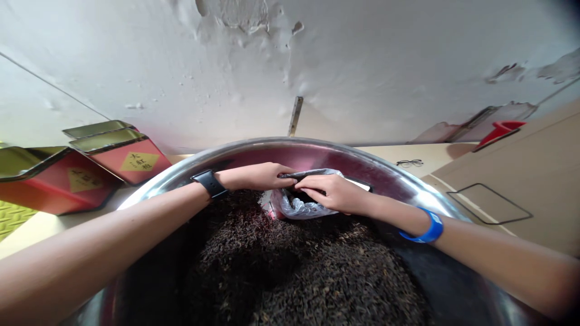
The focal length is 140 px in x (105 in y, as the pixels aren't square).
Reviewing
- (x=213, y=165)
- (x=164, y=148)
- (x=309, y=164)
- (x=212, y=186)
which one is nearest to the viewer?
(x=212, y=186)

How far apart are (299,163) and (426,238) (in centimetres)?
35.0

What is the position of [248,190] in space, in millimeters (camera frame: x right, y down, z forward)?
(-111, 117, 449)

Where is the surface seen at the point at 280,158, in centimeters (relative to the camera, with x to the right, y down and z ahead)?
(-0.9, -1.7, 45.2)

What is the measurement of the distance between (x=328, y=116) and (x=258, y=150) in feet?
1.30

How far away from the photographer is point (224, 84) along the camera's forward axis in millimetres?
444

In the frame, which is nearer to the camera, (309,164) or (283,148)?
(283,148)

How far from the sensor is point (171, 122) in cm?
51.9

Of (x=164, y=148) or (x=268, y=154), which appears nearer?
(x=268, y=154)

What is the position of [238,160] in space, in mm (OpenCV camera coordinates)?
(-125, -8, 398)

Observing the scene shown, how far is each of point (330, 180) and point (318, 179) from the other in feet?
0.07

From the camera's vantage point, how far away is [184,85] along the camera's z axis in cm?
42.9

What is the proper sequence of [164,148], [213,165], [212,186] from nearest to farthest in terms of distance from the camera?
[212,186] < [213,165] < [164,148]

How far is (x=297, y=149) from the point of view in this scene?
44.3cm

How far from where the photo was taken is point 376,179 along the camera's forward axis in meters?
0.40

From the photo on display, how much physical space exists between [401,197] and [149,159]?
71.6 centimetres

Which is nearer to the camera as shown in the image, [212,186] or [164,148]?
[212,186]

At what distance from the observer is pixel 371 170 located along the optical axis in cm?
39.6

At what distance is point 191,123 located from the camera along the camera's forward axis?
0.53 m

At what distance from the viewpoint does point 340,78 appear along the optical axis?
1.639 feet

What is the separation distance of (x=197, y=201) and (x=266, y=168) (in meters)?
0.12

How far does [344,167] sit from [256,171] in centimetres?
32.1

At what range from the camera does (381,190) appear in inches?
15.28
